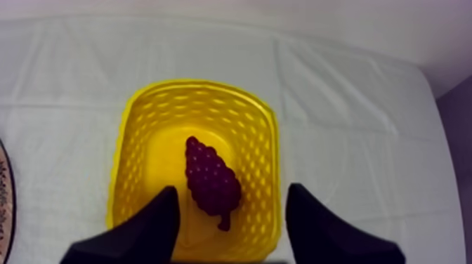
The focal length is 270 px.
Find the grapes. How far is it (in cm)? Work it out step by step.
Position in the image: (210, 182)
Edges: (192, 197), (228, 167)
Apparent size = sqrt((228 - 192)^2 + (197 - 167)^2) = 47 px
Physical size ≈ 6.3 cm
Depth = focal length * physical size / apparent size = 270 * 6.3 / 47 = 36.2 cm
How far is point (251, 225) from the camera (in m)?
0.327
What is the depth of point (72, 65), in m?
0.408
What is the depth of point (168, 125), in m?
0.376
